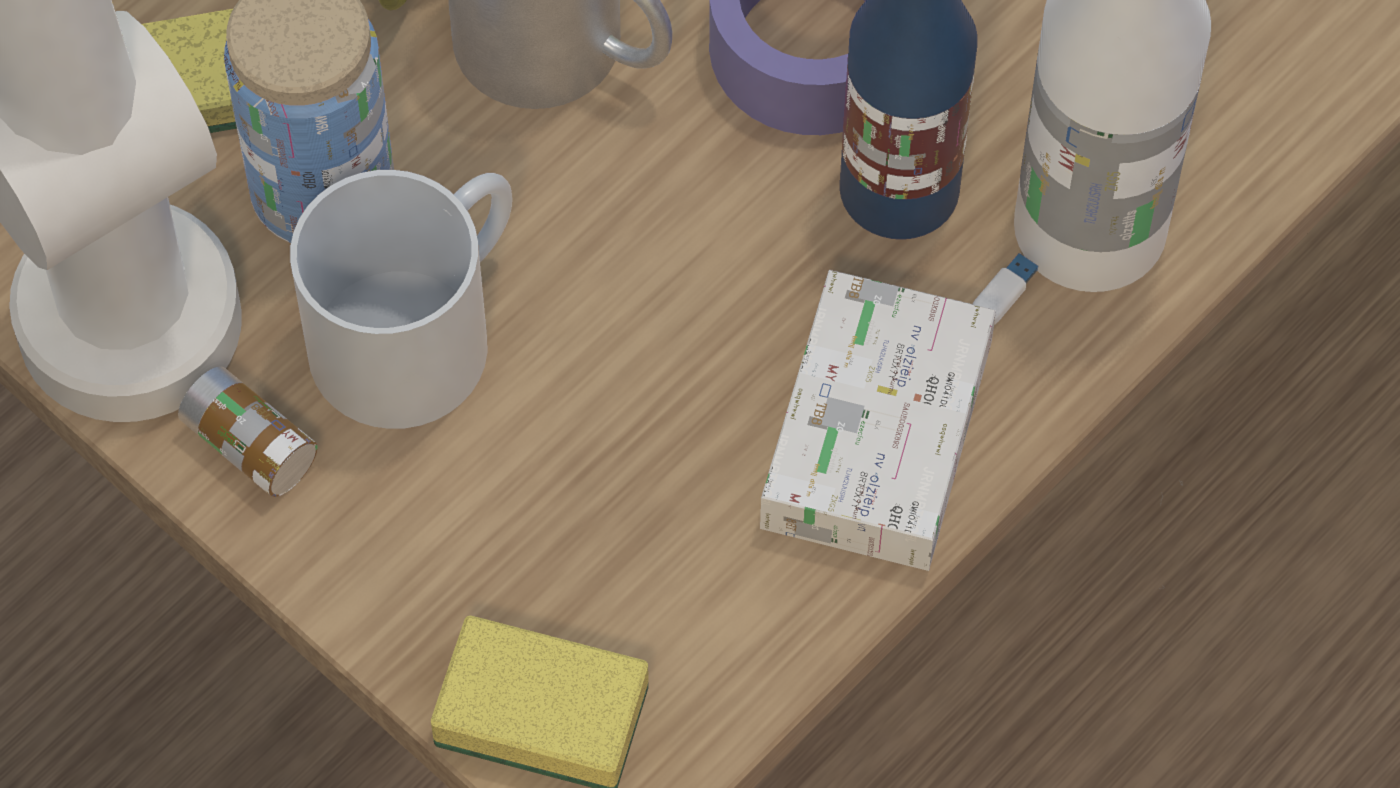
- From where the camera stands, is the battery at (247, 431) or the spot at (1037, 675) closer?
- the battery at (247, 431)
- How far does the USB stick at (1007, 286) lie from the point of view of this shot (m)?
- 1.95 metres
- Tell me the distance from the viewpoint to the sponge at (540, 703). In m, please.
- 1.83 metres
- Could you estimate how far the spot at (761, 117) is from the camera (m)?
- 2.00 metres
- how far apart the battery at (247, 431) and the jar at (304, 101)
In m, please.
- 0.16 metres
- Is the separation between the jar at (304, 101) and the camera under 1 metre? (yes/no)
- no
